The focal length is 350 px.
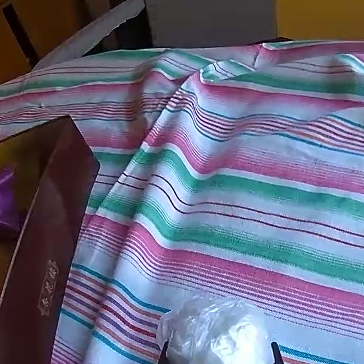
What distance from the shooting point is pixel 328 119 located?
246 millimetres

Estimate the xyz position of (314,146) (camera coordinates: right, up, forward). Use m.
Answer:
(0.095, 0.029, 0.238)

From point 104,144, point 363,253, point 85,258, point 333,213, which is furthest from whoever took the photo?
point 104,144

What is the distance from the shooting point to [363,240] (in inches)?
6.91

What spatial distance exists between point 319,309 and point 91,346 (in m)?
0.12

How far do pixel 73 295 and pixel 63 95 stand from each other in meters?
0.33

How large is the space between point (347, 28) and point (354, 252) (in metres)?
0.71

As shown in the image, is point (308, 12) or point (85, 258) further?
point (308, 12)

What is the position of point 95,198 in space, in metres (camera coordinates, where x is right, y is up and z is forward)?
(-0.067, -0.011, 0.261)

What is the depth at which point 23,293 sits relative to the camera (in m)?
0.17

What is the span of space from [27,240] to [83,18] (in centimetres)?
140.9

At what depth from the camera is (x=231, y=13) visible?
2.667ft

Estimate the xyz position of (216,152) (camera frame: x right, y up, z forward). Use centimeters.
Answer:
(2.6, 2.3, 26.5)

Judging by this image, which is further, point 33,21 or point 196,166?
point 33,21

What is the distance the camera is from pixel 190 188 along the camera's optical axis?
24.4 centimetres

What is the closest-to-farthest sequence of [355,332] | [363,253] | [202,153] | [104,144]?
[355,332] → [363,253] → [202,153] → [104,144]

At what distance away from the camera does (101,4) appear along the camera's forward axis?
1306mm

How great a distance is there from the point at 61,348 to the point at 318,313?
149 mm

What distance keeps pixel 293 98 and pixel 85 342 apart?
249 mm

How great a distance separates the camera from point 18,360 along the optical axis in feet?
0.48

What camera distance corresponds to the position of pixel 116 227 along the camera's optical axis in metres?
0.23

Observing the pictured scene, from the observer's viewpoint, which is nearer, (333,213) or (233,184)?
(333,213)

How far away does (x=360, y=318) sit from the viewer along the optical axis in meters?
0.14
